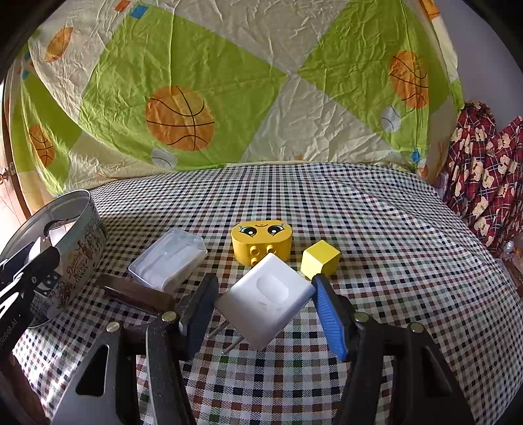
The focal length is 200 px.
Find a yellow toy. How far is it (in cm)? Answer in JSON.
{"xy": [255, 239], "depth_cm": 19.5}
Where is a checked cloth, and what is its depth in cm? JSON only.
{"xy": [411, 263], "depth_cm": 19.5}
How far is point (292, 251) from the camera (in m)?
0.224
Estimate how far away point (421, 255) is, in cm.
20.4
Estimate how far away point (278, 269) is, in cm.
11.2
